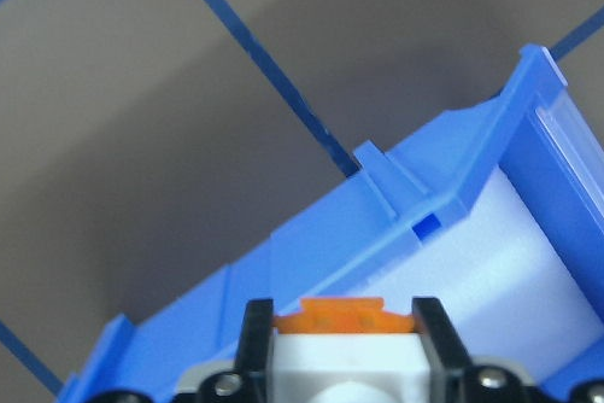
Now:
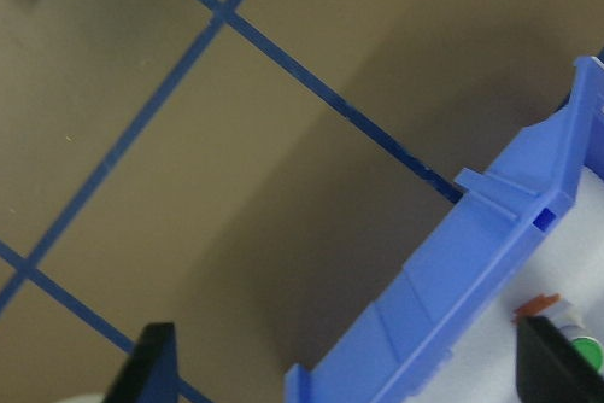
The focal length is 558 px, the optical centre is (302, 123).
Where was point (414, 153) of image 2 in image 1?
[315, 112]
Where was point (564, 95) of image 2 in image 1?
[499, 85]
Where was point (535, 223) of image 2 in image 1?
[415, 229]
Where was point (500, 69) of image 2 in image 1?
[437, 39]
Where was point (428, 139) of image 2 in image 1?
[335, 100]
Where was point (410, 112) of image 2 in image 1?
[322, 64]
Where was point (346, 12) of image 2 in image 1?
out of view
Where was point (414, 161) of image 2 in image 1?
[313, 121]
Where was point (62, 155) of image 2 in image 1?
out of view
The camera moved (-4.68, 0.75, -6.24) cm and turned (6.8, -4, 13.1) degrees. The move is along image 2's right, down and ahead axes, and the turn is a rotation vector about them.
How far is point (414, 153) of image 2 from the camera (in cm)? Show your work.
Match in image 1: (315, 112)
Lens distortion: small
With the camera's turn undone = (315, 112) rotated by (-6.8, 4, -13.1) degrees = (359, 171)
Parallax in x = 359 − 414 = -55 px
Pixels from centre = 359 − 302 = 57 px
Depth = (focal length × move right − pixels from centre × move ahead) / parallax = (558 × (-4.68) − 57 × (-6.24)) / (-55) = (-2611.44 − (-355.68)) / (-55) = -2255.76 / (-55) = 41.0 cm
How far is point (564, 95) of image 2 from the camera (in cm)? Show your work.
Match in image 1: (499, 85)
Lens distortion: small
With the camera's turn undone = (499, 85) rotated by (-6.8, 4, -13.1) degrees = (536, 102)
Parallax in x = 536 − 564 = -28 px
Pixels from centre = 536 − 302 = 234 px
Depth = (focal length × move right − pixels from centre × move ahead) / parallax = (558 × (-4.68) − 234 × (-6.24)) / (-28) = (-2611.44 − (-1460.16)) / (-28) = -1151.28 / (-28) = 41.1 cm
